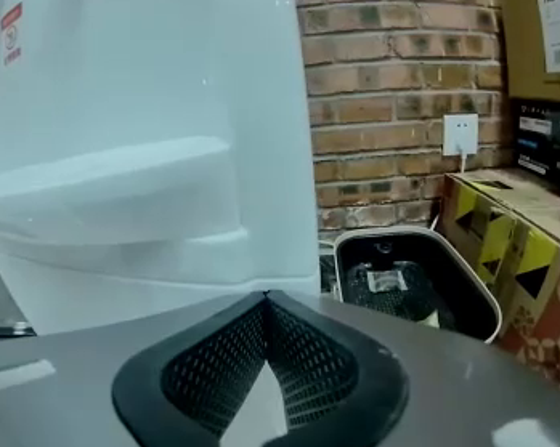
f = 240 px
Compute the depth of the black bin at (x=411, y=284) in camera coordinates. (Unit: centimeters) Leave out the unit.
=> 40.3
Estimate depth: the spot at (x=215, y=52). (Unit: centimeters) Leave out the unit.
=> 8.7
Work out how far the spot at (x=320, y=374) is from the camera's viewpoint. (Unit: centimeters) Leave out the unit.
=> 8.2
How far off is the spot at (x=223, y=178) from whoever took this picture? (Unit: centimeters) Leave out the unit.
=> 8.5
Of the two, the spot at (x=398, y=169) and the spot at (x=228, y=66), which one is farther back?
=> spot at (x=398, y=169)
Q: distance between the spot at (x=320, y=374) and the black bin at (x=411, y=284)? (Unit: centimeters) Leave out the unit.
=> 39.0
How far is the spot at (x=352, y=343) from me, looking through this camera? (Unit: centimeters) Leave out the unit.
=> 7.3
